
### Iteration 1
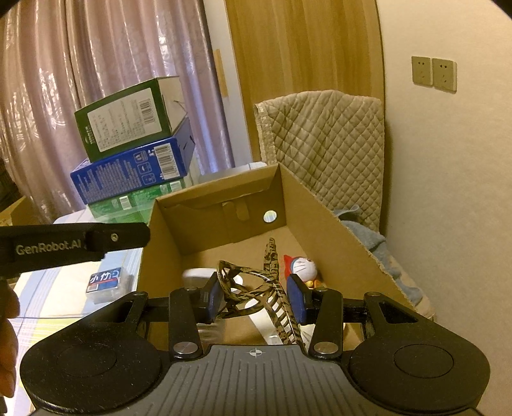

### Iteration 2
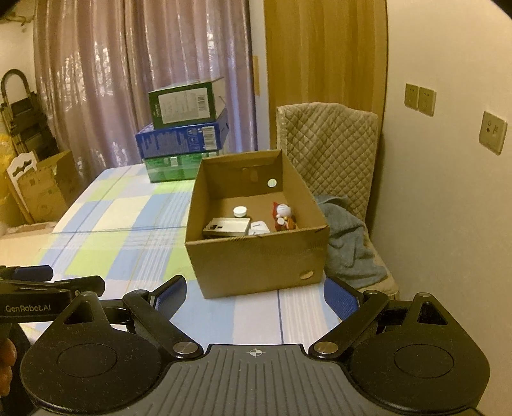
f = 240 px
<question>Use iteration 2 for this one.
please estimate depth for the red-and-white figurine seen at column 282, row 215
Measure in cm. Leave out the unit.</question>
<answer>52.4</answer>
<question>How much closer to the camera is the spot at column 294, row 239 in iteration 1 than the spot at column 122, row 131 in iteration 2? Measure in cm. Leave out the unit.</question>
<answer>115.4</answer>
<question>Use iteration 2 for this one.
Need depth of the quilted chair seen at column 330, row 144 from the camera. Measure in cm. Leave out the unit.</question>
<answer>86.1</answer>
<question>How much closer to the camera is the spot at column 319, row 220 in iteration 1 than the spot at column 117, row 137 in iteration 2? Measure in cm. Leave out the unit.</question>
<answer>130.8</answer>
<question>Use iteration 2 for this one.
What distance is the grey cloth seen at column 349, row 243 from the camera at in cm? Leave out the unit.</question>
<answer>83.8</answer>
